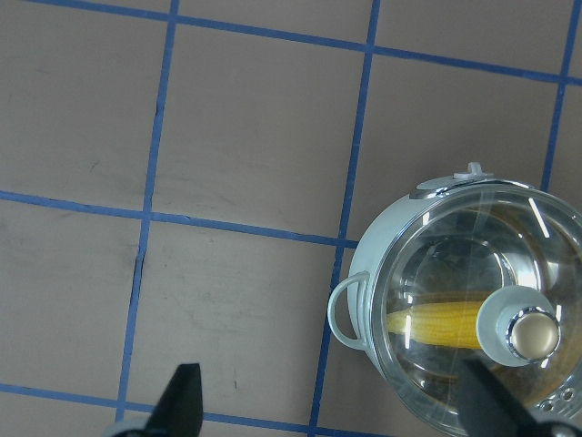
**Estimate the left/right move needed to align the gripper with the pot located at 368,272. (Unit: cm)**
Right by 6.0 centimetres.

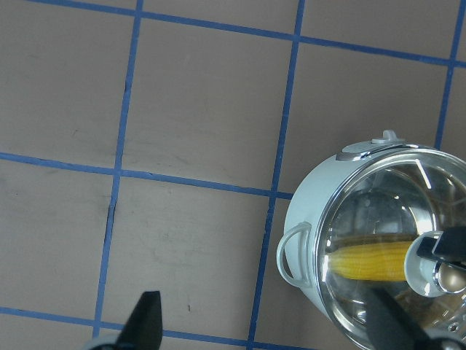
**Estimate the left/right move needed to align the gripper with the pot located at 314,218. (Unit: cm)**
Right by 7.5 centimetres.

